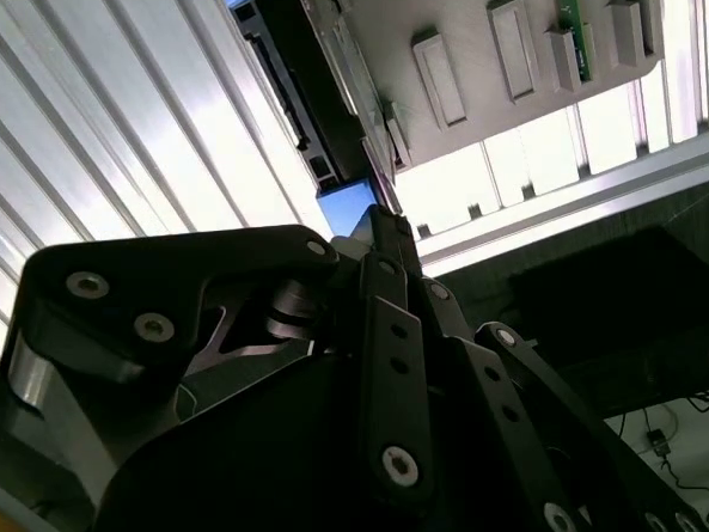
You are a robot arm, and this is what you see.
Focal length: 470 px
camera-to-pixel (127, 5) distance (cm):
28.0
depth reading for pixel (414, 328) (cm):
9.9
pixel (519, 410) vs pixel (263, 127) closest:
pixel (519, 410)
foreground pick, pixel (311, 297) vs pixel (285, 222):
pixel (311, 297)
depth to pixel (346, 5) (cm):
25.9
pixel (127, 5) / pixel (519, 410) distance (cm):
31.4
